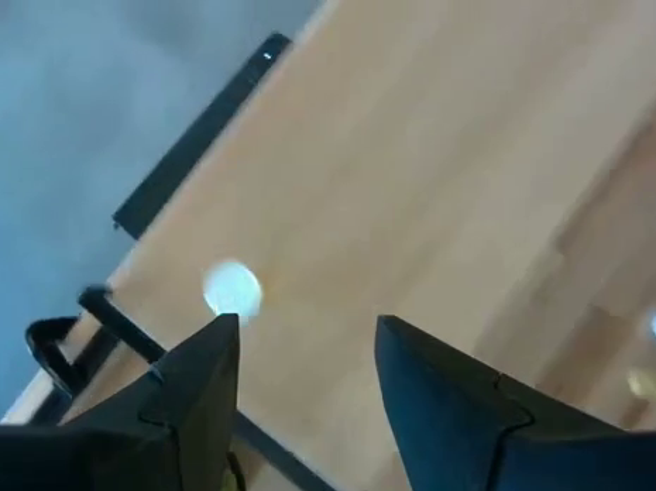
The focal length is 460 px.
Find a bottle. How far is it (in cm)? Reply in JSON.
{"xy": [232, 288], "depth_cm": 22.3}
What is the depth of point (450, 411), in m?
0.072
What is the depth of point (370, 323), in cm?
27.4
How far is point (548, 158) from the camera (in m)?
0.272
